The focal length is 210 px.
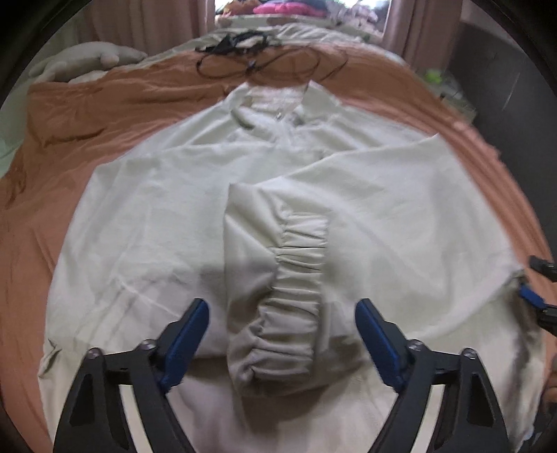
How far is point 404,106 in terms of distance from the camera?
391 mm

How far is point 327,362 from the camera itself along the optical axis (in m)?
0.123

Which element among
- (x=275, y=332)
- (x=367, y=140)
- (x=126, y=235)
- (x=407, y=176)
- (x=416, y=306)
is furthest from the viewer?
(x=367, y=140)

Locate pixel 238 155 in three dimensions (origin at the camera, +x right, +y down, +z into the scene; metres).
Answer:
(-0.050, -0.109, 0.248)

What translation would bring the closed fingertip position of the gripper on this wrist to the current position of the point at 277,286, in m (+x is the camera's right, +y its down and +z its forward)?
(-0.001, -0.006, 0.008)

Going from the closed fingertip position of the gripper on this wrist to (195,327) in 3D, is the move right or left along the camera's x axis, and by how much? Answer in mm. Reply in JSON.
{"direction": "left", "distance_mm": 39}

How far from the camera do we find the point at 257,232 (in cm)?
16.8

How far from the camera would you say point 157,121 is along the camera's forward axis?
0.329 m

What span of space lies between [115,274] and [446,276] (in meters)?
0.324

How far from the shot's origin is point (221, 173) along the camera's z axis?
233mm

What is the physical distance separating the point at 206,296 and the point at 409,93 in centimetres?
67.9

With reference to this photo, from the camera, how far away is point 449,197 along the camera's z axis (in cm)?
22.7

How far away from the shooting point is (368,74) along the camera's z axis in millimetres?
408

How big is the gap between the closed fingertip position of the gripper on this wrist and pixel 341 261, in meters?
0.062

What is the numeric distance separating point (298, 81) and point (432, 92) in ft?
1.549

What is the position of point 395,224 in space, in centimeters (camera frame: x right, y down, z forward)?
(11.6, -1.9, 19.3)

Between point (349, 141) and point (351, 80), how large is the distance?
303mm

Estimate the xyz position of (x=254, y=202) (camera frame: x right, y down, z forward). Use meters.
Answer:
(-0.021, -0.034, 0.177)

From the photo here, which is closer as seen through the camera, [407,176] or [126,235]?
[126,235]

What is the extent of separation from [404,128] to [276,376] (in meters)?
0.442

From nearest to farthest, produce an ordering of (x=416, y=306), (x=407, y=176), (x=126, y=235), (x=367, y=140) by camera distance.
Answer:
(x=416, y=306), (x=126, y=235), (x=407, y=176), (x=367, y=140)

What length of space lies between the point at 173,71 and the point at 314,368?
64.6cm

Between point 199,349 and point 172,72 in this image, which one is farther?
point 172,72

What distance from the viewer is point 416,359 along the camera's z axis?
60 millimetres

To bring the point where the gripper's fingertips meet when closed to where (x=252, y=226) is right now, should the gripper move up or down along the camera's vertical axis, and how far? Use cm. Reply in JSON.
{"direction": "up", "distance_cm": 4.8}

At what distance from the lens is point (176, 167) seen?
9.40 inches
